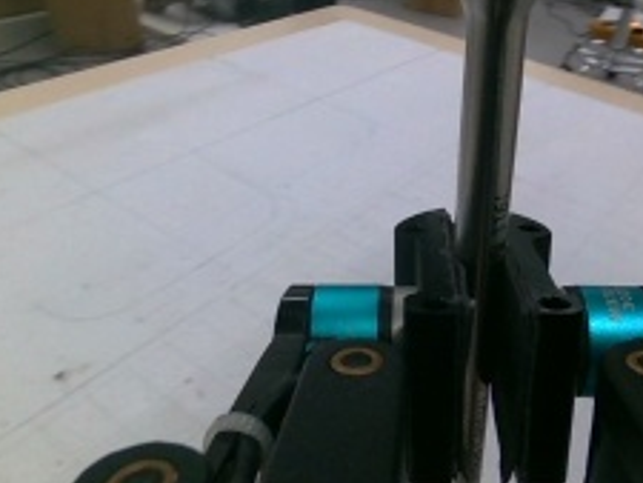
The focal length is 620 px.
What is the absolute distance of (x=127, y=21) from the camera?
225.7 centimetres

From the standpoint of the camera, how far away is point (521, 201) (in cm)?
39.8

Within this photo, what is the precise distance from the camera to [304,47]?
0.617 m

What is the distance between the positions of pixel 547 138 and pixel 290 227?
237 mm

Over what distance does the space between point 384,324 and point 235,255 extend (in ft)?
0.873

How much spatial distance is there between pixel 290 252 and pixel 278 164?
9.8 cm

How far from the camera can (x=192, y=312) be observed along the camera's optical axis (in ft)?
1.014

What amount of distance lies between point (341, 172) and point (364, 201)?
0.123 feet

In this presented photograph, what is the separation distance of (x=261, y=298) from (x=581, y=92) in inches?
15.90

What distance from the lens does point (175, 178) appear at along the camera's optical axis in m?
0.409

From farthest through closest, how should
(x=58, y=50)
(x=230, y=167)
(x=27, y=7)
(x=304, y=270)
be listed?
(x=27, y=7), (x=58, y=50), (x=230, y=167), (x=304, y=270)

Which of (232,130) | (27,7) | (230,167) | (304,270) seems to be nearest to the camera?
(304,270)

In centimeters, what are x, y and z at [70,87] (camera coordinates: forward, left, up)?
(51.6, 19.5, 12.2)

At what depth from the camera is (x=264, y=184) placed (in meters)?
0.406

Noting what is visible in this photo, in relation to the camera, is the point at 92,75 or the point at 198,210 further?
the point at 92,75

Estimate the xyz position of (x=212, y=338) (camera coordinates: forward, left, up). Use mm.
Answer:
(295, 49, -45)

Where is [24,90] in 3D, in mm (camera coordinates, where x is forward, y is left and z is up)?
(509, 226, 117)

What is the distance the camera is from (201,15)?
8.182ft

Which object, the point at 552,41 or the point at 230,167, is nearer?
the point at 230,167

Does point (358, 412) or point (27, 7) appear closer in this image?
point (358, 412)

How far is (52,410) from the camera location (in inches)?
10.36

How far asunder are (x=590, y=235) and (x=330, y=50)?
1.140ft

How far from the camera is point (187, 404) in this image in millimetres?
265
